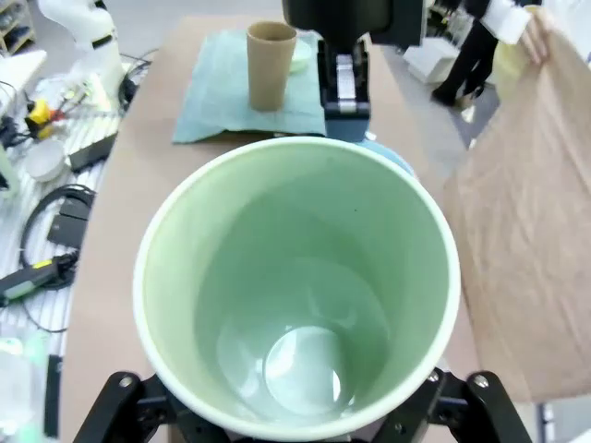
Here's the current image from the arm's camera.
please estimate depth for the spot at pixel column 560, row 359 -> 29.7 centimeters.
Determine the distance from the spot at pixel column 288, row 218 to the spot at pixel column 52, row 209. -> 70.6 centimeters.
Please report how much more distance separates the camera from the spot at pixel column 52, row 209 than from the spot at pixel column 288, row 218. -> 45.2 centimeters.
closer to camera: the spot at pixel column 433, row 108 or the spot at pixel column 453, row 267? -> The spot at pixel column 453, row 267.
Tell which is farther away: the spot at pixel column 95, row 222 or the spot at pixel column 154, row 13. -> The spot at pixel column 154, row 13.
